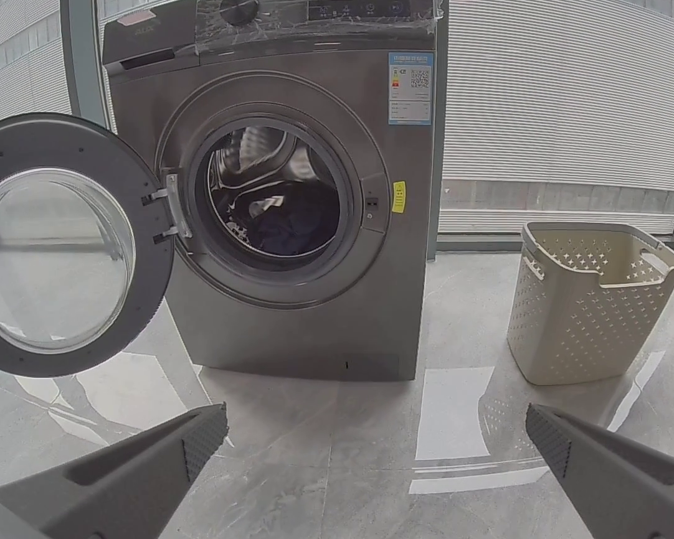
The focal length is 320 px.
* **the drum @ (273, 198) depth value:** 25.0 in
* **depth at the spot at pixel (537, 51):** 36.2 in
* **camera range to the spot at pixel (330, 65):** 17.0 in
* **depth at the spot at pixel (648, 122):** 37.9 in
